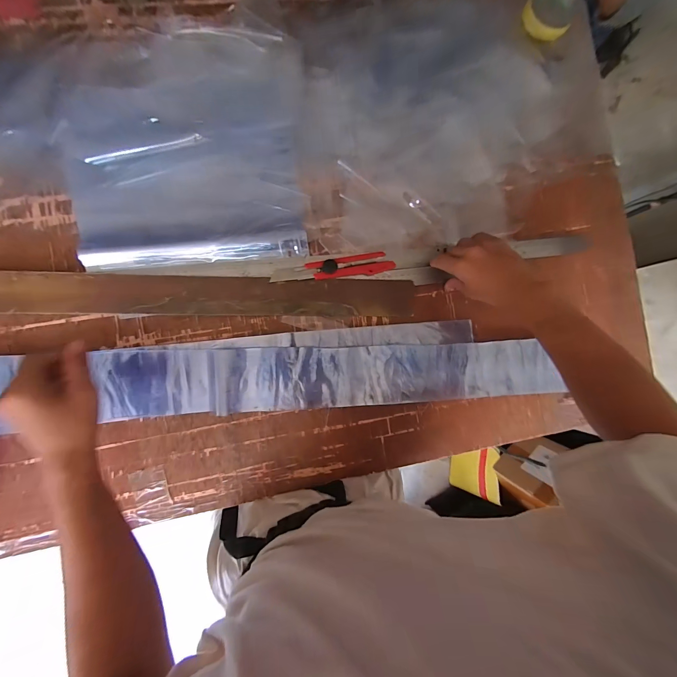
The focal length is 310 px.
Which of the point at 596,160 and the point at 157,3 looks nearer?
the point at 157,3

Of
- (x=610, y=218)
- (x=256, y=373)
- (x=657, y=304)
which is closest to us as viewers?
(x=256, y=373)

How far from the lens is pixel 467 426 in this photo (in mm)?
504

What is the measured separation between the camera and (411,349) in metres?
0.466

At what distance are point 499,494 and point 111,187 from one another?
4.357 ft

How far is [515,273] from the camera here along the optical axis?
1.255 ft

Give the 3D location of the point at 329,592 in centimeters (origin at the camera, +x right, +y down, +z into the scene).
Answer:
(-0.7, 20.2, 24.8)

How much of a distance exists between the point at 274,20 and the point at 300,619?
0.721 metres

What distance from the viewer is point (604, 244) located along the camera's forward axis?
0.532 metres

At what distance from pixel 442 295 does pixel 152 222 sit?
440 millimetres

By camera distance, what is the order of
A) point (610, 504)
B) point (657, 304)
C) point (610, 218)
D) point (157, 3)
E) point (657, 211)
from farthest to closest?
point (657, 211) → point (657, 304) → point (610, 218) → point (157, 3) → point (610, 504)

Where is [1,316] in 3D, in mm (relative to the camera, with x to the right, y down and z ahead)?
(-455, -30, 421)

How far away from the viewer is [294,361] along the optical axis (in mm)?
444

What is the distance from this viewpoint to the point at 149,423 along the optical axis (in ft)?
1.451

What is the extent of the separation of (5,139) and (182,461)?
0.504 metres

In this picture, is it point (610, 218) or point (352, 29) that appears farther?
point (610, 218)

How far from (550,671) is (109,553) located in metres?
0.374

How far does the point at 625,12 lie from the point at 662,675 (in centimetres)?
129.1

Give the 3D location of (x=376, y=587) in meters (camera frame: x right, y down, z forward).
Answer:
(0.029, 0.190, 0.237)

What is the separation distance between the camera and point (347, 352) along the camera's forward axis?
458 mm

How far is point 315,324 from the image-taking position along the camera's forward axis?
47.6 centimetres

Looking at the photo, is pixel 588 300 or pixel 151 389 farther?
pixel 588 300

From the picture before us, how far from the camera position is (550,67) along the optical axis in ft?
1.707
